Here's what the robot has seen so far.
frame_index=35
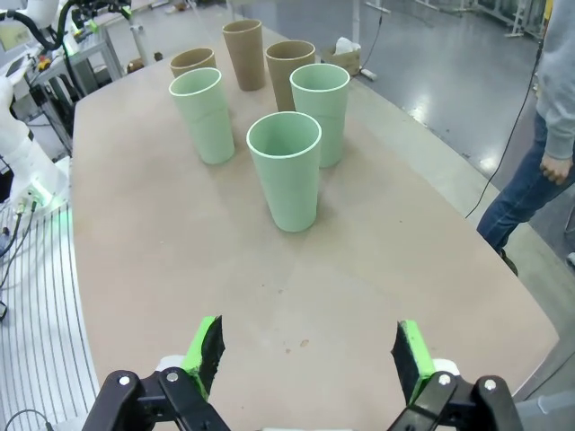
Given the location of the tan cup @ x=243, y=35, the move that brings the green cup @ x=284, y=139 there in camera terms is 9 centimeters left, 29 centimeters up and 18 centimeters forward.
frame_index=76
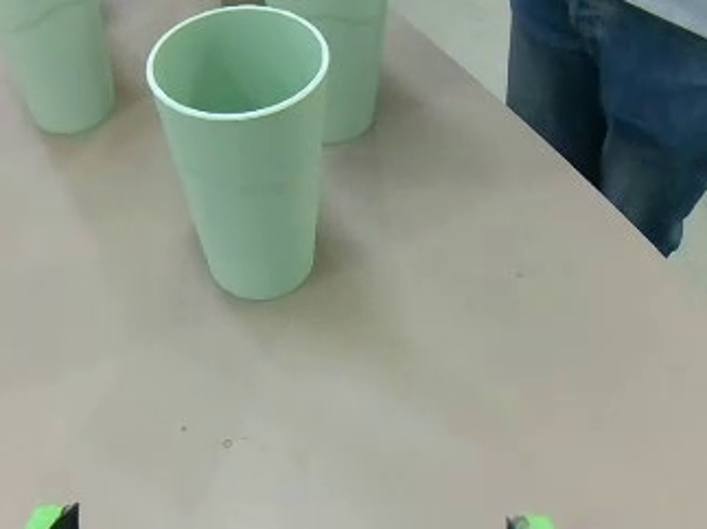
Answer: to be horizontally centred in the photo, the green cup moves right.
